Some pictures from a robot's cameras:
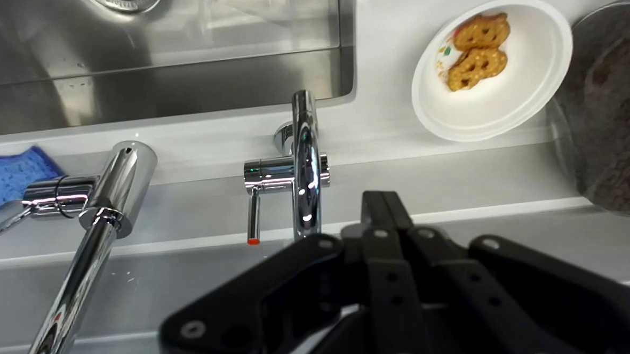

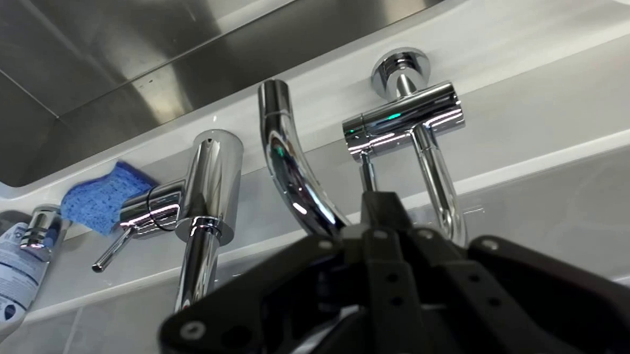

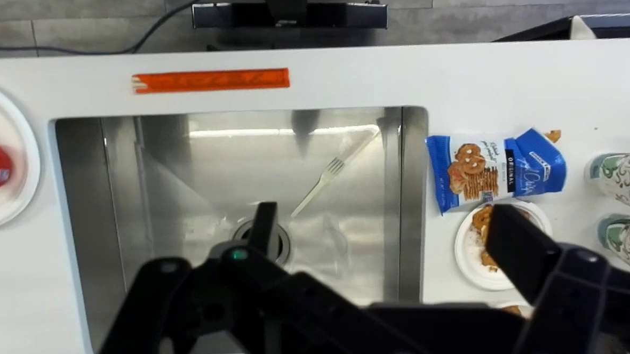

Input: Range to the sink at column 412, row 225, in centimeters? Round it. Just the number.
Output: 71
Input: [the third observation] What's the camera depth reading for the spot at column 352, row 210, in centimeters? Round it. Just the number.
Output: 80
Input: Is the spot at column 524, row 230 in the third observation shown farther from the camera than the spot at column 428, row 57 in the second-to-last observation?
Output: nope
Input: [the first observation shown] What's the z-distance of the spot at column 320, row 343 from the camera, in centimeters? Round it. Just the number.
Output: 9
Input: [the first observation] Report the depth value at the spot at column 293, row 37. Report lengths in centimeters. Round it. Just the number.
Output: 58
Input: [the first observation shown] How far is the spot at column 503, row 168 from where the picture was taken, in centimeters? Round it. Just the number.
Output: 50
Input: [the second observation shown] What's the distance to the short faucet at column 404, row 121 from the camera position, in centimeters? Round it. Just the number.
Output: 31
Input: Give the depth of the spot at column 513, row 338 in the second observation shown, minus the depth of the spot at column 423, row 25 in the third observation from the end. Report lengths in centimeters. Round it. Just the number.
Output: -34
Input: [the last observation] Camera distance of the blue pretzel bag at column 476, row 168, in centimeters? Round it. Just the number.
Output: 55
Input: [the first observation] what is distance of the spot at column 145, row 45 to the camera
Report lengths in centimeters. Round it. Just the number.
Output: 58
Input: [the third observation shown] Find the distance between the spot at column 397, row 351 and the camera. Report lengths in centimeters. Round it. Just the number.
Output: 7
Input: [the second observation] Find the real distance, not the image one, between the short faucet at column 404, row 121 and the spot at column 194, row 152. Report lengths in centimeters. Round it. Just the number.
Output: 22
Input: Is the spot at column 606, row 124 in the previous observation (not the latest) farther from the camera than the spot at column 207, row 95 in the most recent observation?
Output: nope
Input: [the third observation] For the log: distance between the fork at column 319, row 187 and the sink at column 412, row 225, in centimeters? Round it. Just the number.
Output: 20
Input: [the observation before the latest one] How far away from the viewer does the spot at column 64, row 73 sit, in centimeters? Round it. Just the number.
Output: 55
